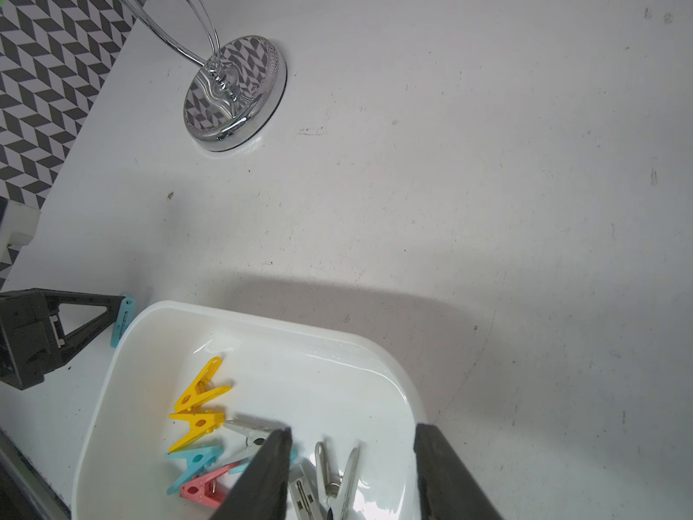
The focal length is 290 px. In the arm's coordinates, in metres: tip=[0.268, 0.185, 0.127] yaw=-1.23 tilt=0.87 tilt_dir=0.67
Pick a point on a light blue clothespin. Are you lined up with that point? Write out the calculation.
Light blue clothespin: pixel (201, 457)
Spot straight below the gripper: (397, 407)
Offset right in the image ≈ -0.160 m
Offset up in the image ≈ -0.042 m
Image right, in the arm's axes = (cos(yaw), sin(yaw)) = (cos(-1.23), sin(-1.23)) = (0.334, -0.942)
Image up, in the arm's axes = (-sin(yaw), cos(yaw)) = (0.942, 0.334)
Move = offset right × image right + offset up × image up = -0.160 × (0.334, -0.942) + (-0.042) × (0.942, 0.334) = (-0.093, 0.137) m
New position = tip + move = (0.268, 0.185) + (-0.093, 0.137) = (0.175, 0.322) m
Length of the move = √((-0.093)² + 0.137²) = 0.166 m
Lined up (within 0.02 m)? 0.166 ≥ 0.02, so no
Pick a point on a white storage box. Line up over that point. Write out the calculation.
White storage box: pixel (317, 380)
Spot straight below the gripper: (397, 407)
Offset right in the image ≈ -0.059 m
Offset up in the image ≈ 0.016 m
Image right, in the arm's axes = (cos(yaw), sin(yaw)) = (cos(-1.23), sin(-1.23)) = (0.334, -0.942)
Image up, in the arm's axes = (-sin(yaw), cos(yaw)) = (0.942, 0.334)
Move = offset right × image right + offset up × image up = -0.059 × (0.334, -0.942) + 0.016 × (0.942, 0.334) = (-0.005, 0.061) m
New position = tip + move = (0.268, 0.185) + (-0.005, 0.061) = (0.263, 0.246) m
Length of the move = √((-0.005)² + 0.061²) = 0.061 m
Lined up before moving (within 0.02 m)? 0.061 ≥ 0.02, so no
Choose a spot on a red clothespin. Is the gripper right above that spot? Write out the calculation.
Red clothespin: pixel (201, 490)
Spot straight below the gripper: (397, 407)
Offset right in the image ≈ -0.153 m
Offset up in the image ≈ -0.060 m
Image right, in the arm's axes = (cos(yaw), sin(yaw)) = (cos(-1.23), sin(-1.23)) = (0.334, -0.942)
Image up, in the arm's axes = (-sin(yaw), cos(yaw)) = (0.942, 0.334)
Move = offset right × image right + offset up × image up = -0.153 × (0.334, -0.942) + (-0.060) × (0.942, 0.334) = (-0.108, 0.124) m
New position = tip + move = (0.268, 0.185) + (-0.108, 0.124) = (0.160, 0.309) m
Length of the move = √((-0.108)² + 0.124²) = 0.164 m
Lined up (within 0.02 m)? 0.164 ≥ 0.02, so no
